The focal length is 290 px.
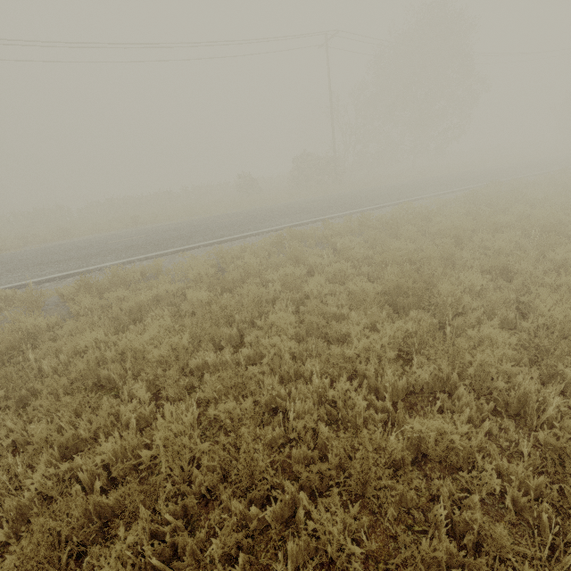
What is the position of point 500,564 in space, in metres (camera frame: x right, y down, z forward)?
(1.59, 2.06, 2.11)

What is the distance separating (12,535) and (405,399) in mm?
4148

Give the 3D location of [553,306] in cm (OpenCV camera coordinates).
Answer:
(380, 30, 405)

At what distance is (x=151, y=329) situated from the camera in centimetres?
483

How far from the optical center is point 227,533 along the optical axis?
2242 mm

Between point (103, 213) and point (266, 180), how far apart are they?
18.2 metres

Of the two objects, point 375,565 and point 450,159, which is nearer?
point 375,565

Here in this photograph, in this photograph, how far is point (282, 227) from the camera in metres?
12.5

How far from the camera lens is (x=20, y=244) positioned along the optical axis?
15836 millimetres

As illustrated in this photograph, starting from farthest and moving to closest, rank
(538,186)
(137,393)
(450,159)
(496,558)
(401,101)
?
(450,159) > (401,101) > (538,186) > (137,393) > (496,558)

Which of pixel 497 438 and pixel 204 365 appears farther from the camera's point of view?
pixel 204 365

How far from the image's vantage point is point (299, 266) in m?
7.97

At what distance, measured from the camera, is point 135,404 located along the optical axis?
3662 mm

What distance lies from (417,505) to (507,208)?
11.7 meters

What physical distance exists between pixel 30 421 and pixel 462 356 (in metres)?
5.56

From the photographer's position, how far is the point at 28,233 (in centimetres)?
1966

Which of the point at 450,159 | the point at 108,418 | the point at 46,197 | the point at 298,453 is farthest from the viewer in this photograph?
the point at 46,197

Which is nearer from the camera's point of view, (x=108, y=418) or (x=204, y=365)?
(x=108, y=418)

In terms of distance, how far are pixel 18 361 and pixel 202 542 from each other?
5055 millimetres

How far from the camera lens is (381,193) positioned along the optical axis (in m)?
18.0

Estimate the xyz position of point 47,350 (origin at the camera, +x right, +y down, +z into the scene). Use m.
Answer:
(-4.50, 1.22, 5.40)

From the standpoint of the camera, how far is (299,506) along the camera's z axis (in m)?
2.57
